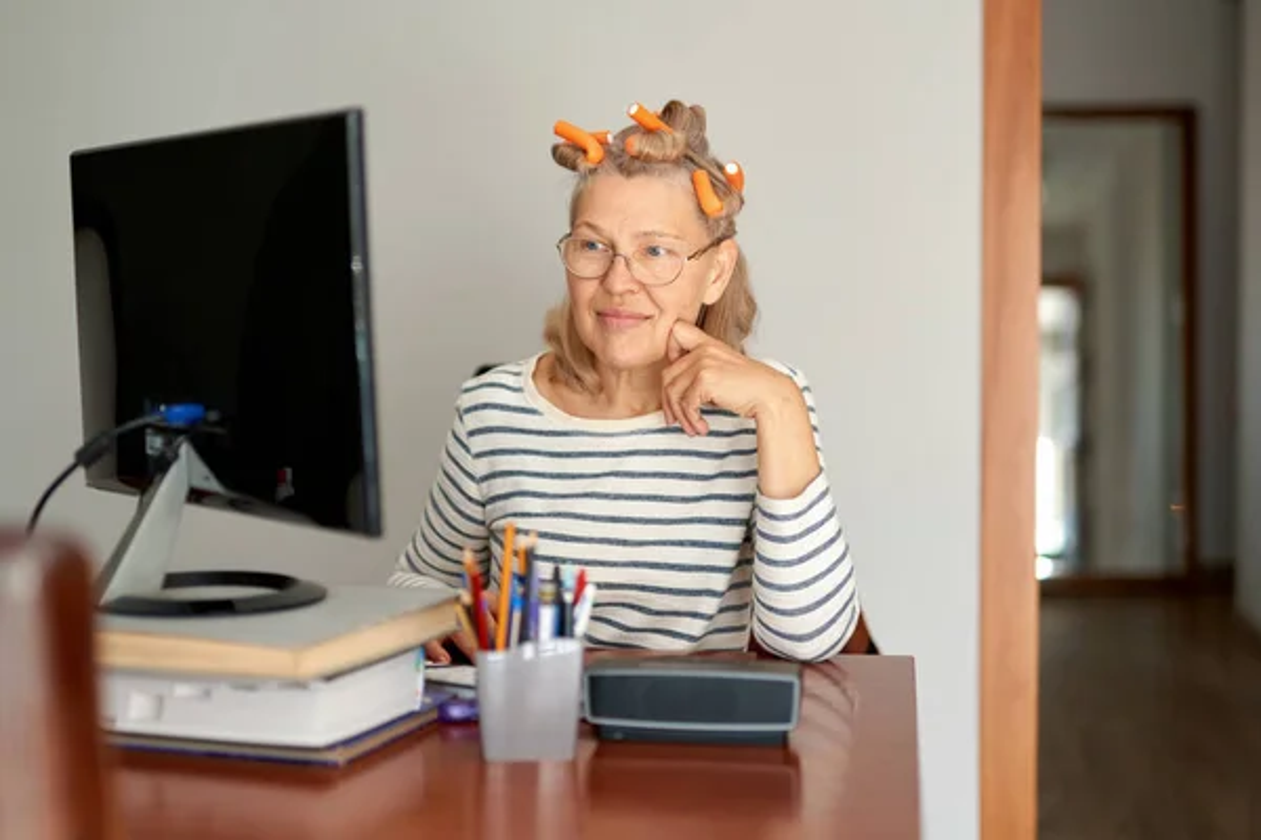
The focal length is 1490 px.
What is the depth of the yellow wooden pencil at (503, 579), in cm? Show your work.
Edges: (510, 523), (499, 650)
Real span parallel to the image plane ≈ 9.4 cm
Span in pixels = √((510 − 499)² + (650 − 523)²) = 127 px
Depth = focal length × real span ÷ span in pixels = 1490 × 9.4 ÷ 127 = 110.3 cm
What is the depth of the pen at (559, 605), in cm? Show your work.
Edges: (557, 564), (561, 637)
Real span parallel to the image plane ≈ 5.4 cm
Span in pixels = √((561 − 557)² + (637 − 564)²) = 73 px
Depth = focal length × real span ÷ span in pixels = 1490 × 5.4 ÷ 73 = 110.2 cm
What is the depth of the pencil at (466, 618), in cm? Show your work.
Edges: (464, 591), (473, 646)
Real span parallel to the image plane ≈ 4.2 cm
Span in pixels = √((473 − 464)² + (646 − 591)²) = 56 px
Depth = focal length × real span ÷ span in pixels = 1490 × 4.2 ÷ 56 = 111.8 cm
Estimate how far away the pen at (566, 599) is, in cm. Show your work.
Edges: (565, 569), (565, 637)
Real span parallel to the image plane ≈ 5.0 cm
Span in pixels = 637 − 569 = 68 px
Depth = focal length × real span ÷ span in pixels = 1490 × 5.0 ÷ 68 = 109.6 cm
